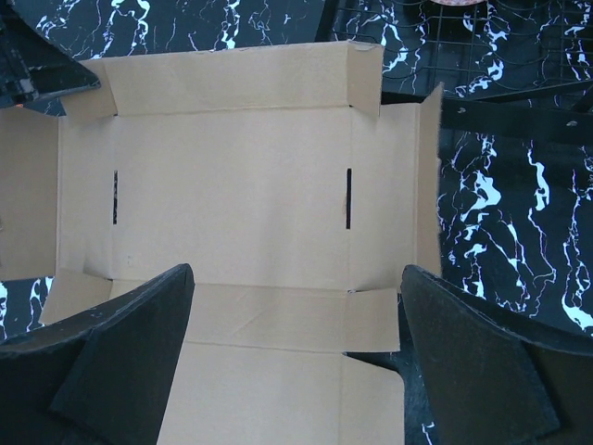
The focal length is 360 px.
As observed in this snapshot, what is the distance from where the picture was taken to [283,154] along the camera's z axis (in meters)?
0.367

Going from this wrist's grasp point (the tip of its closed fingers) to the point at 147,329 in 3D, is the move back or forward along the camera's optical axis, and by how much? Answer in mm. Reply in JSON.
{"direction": "back", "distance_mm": 44}

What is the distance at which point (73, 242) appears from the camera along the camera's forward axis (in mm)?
398

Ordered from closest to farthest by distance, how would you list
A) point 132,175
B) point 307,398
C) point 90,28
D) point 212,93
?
point 307,398 < point 212,93 < point 132,175 < point 90,28

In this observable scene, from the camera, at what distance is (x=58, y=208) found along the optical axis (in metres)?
0.397

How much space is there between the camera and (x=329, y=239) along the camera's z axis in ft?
1.181

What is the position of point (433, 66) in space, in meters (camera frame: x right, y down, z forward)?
(0.155, -0.187, 0.421)

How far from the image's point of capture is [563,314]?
12.84 inches

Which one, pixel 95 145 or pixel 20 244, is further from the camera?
pixel 95 145

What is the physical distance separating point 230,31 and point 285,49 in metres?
0.192

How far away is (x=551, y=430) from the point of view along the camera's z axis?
0.211 ft

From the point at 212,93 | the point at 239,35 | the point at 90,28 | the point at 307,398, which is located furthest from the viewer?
the point at 90,28

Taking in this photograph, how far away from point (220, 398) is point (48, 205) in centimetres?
27.3

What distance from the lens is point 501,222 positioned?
35.8 cm

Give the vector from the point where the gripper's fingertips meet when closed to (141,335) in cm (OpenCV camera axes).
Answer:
(-4.3, 1.1, -4.9)

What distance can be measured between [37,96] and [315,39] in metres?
0.313

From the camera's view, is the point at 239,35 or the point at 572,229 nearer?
the point at 572,229

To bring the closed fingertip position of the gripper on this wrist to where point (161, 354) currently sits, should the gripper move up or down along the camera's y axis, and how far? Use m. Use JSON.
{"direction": "down", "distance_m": 0.022}

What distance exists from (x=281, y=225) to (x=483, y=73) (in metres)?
0.289

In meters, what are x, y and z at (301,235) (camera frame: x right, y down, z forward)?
(0.001, 0.009, 0.365)

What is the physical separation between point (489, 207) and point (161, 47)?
0.457 meters

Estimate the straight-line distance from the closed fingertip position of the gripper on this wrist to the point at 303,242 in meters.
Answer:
0.216

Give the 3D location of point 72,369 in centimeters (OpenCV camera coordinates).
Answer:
(-4.5, 2.8, 7.1)

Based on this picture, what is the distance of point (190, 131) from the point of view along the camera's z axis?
38.4cm

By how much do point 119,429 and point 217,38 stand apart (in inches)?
19.56

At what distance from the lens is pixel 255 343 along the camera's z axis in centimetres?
35.6

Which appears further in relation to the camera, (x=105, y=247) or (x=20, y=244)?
(x=105, y=247)
